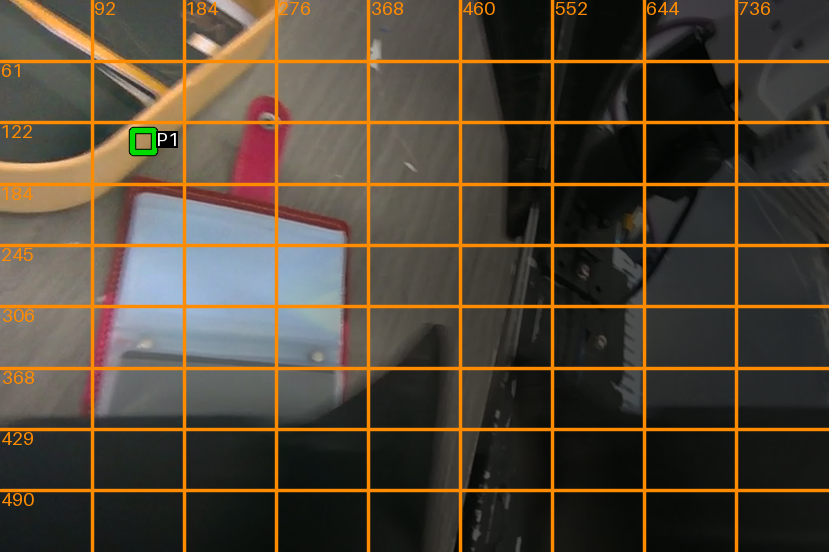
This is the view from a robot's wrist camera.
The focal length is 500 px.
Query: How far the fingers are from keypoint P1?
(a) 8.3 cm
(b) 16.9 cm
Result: (b)
